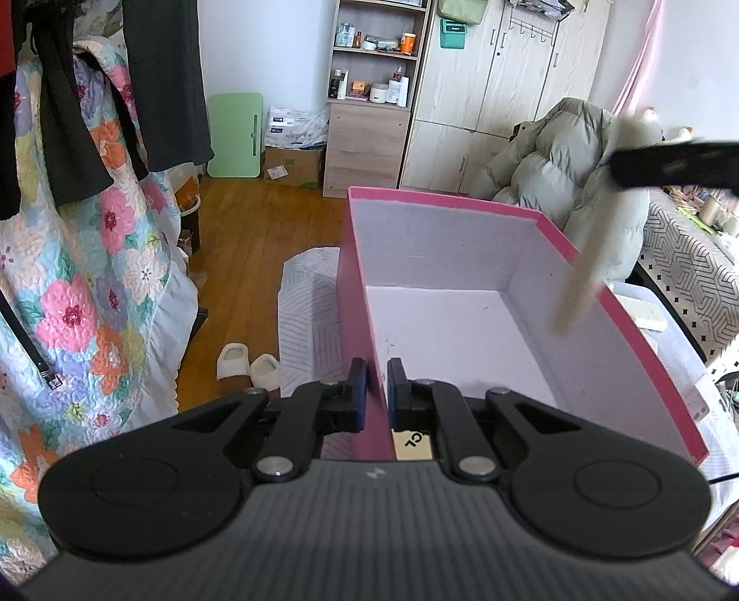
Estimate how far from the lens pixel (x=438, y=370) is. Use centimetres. 29.1 centimetres.
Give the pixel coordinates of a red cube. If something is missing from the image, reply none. none
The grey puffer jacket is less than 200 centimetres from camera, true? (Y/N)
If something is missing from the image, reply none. Y.
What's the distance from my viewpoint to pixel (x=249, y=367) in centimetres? 103.4 centimetres.
